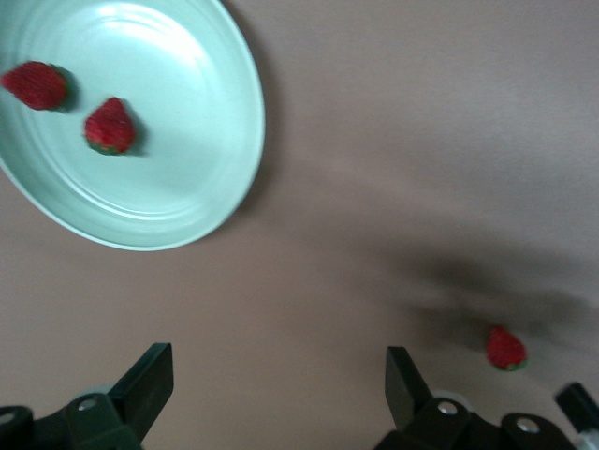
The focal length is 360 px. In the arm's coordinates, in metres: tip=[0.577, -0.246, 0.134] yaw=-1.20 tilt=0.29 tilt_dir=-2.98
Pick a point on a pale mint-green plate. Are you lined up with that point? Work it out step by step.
Pale mint-green plate: pixel (173, 56)
Going straight down, the gripper lands at: (299, 243)
Error right in the image ≈ -0.081 m
Error up in the image ≈ 0.140 m
Image right, in the arm's axes = (cos(yaw), sin(yaw)) = (cos(-1.20), sin(-1.20)) = (0.362, -0.932)
Image up, in the arm's axes = (-sin(yaw), cos(yaw)) = (0.932, 0.362)
Move = error right × image right + error up × image up = -0.081 × (0.362, -0.932) + 0.140 × (0.932, 0.362) = (0.101, 0.126) m
Target = tip + move = (0.577, -0.246) + (0.101, 0.126) = (0.678, -0.120) m
Distance to move = √(0.101² + 0.126²) = 0.161 m
Lined up (within 0.02 m)? 0.161 ≥ 0.02, so no
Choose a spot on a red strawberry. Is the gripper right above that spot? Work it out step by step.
Red strawberry: pixel (36, 83)
Going straight down, the gripper lands at: (299, 243)
Error right in the image ≈ -0.167 m
Error up in the image ≈ 0.124 m
Image right, in the arm's axes = (cos(yaw), sin(yaw)) = (cos(-1.20), sin(-1.20)) = (0.362, -0.932)
Image up, in the arm's axes = (-sin(yaw), cos(yaw)) = (0.932, 0.362)
Move = error right × image right + error up × image up = -0.167 × (0.362, -0.932) + 0.124 × (0.932, 0.362) = (0.055, 0.201) m
Target = tip + move = (0.577, -0.246) + (0.055, 0.201) = (0.632, -0.045) m
Distance to move = √(0.055² + 0.201²) = 0.208 m
Lined up (within 0.02 m)? 0.208 ≥ 0.02, so no
